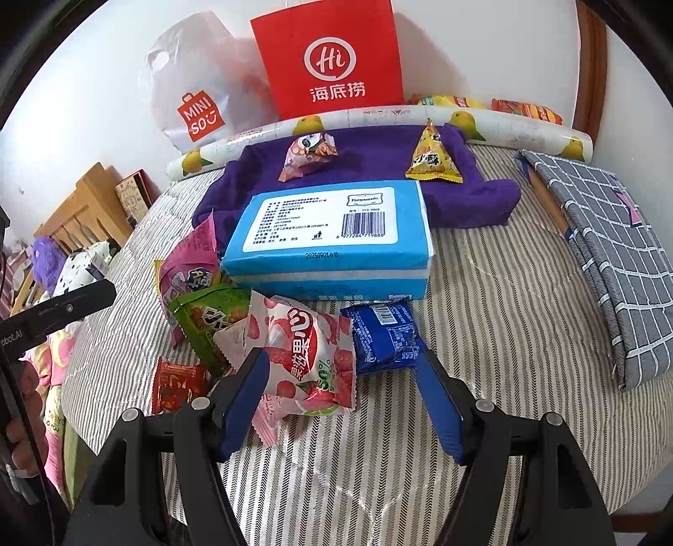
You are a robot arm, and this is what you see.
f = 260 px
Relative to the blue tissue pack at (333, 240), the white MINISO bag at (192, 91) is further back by 13.6 centimetres.
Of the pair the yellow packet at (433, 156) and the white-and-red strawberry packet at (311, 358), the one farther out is the yellow packet.
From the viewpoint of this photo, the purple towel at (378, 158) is 33.7 centimetres away.
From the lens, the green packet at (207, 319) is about 16.4 centimetres away.
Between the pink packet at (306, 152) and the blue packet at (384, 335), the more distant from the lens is the pink packet.
